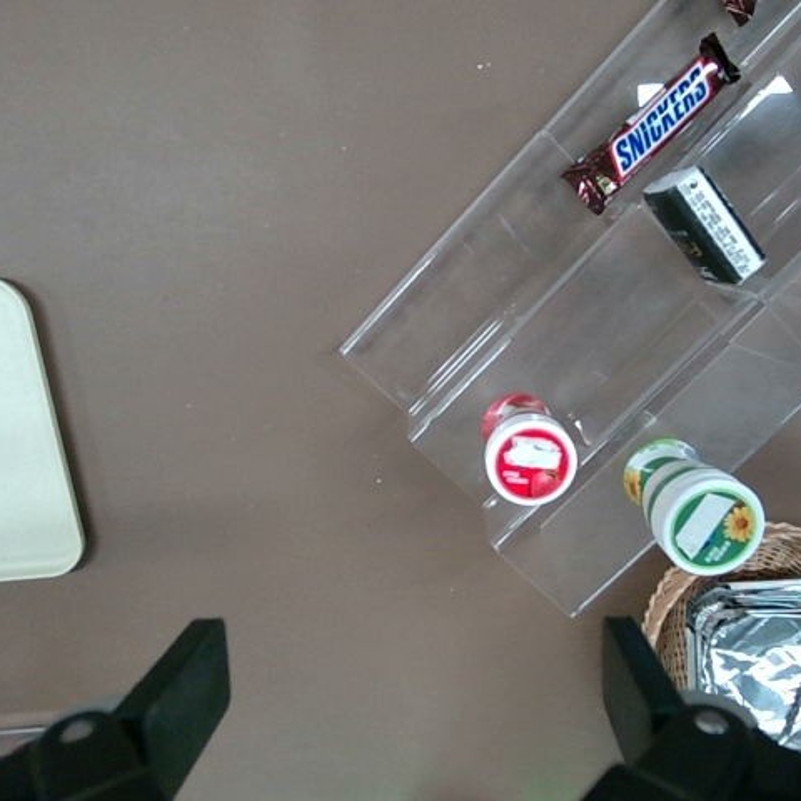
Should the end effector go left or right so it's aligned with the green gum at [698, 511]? right
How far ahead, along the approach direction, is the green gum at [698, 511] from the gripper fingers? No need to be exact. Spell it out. one hundred seventy-five millimetres
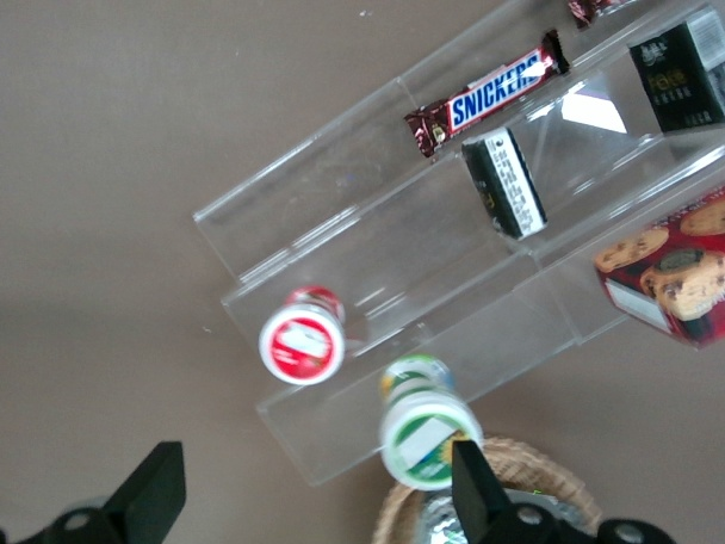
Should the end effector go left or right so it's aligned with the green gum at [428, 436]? right
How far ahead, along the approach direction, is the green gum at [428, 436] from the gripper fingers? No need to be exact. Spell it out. ninety-nine millimetres
